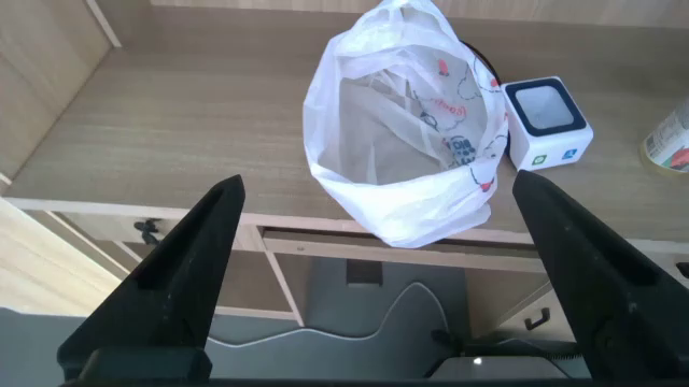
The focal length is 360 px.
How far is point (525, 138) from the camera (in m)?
0.42
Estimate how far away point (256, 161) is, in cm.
46.3
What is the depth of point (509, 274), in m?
0.77
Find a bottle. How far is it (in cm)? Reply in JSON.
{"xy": [665, 143], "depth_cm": 43.5}
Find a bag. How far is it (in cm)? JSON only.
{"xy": [405, 114], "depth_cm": 49.5}
